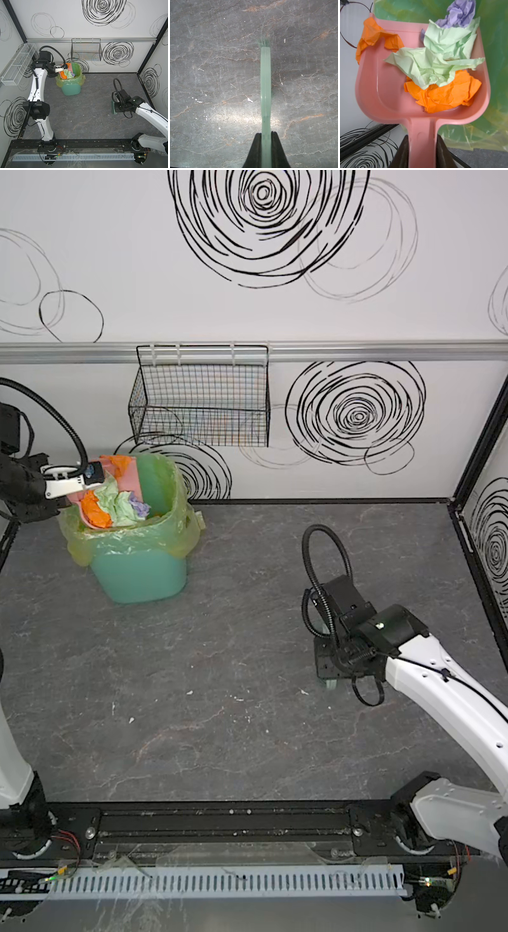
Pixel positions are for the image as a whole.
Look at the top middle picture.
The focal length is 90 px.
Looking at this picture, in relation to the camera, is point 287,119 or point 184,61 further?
point 184,61

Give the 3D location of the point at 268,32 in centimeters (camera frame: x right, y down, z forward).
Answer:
(3.4, -10.8, 20.6)

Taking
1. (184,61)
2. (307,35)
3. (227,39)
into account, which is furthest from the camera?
(184,61)

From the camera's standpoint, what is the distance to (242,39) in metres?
0.218

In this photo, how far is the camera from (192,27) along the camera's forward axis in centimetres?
23.6

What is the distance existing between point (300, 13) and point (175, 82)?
32.7 cm

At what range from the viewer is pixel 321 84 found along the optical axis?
19.5 cm

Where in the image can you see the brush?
(266, 73)

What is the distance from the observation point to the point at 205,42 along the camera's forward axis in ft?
0.765

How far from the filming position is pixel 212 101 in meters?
0.244

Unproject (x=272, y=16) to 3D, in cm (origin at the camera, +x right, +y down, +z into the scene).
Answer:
(4.1, -13.8, 20.1)

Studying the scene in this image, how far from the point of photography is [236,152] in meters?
0.246

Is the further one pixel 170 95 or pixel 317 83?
pixel 170 95

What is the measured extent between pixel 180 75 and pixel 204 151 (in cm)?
18.9

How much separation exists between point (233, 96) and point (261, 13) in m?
0.187

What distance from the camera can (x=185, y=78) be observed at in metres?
0.250

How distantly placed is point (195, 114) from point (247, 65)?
0.173 meters

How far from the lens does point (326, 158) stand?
0.207m
